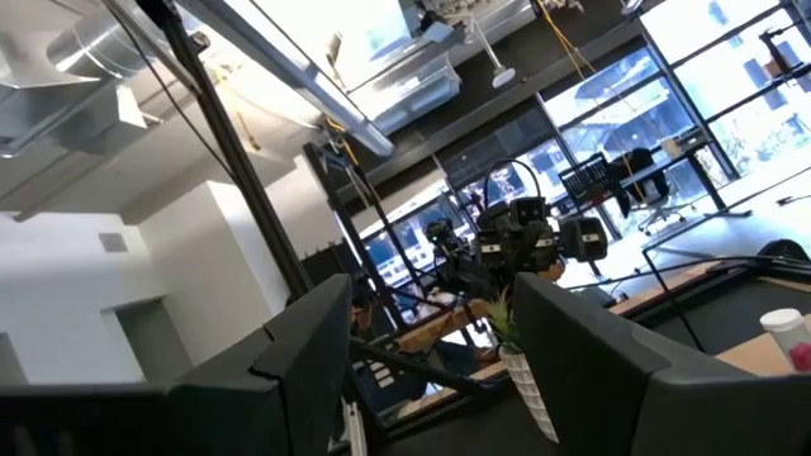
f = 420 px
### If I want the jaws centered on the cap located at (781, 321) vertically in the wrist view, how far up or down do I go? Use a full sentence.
In the end effector frame, the vertical misalignment between the approach axis and the cap located at (781, 321) is 0.141 m down.

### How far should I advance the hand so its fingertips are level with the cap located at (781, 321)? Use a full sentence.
The axial distance from the jaws to the cap located at (781, 321) is 0.205 m.

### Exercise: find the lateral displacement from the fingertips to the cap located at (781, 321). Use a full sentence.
Centering the tool tip on the cap located at (781, 321) calls for a sideways translation of 0.313 m to the right.

